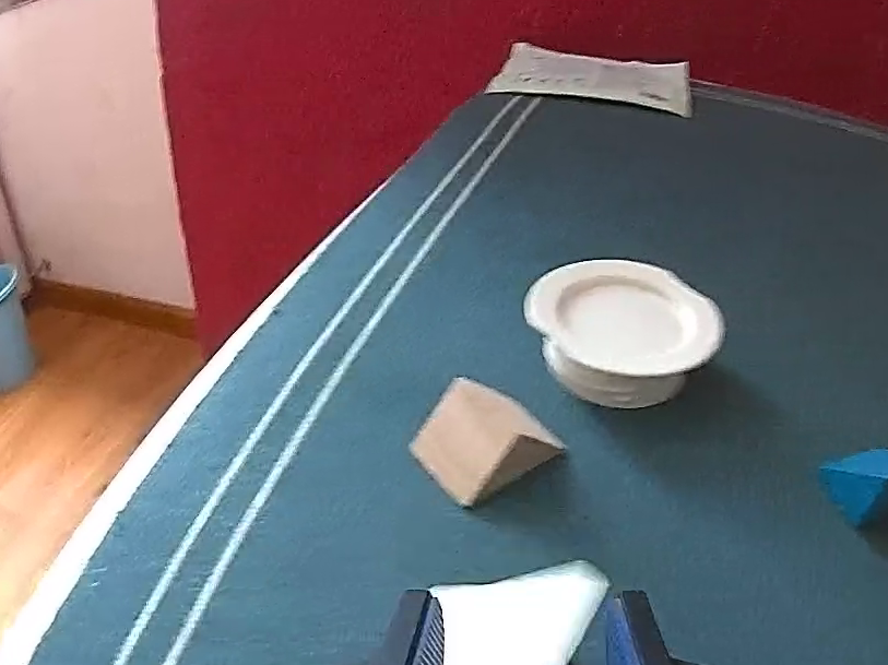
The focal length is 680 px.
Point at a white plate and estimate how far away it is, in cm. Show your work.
Pixel: (614, 315)
Edge pixels: (527, 318), (721, 318)
Size in pixels = 721 - 527 = 194 px
Actual size ≈ 6.7 cm
Depth = focal length · actual size / size in pixels = 680 · 6.7 / 194 = 23.5 cm
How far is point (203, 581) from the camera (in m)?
0.170
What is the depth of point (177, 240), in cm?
123.8
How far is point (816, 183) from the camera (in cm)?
37.0
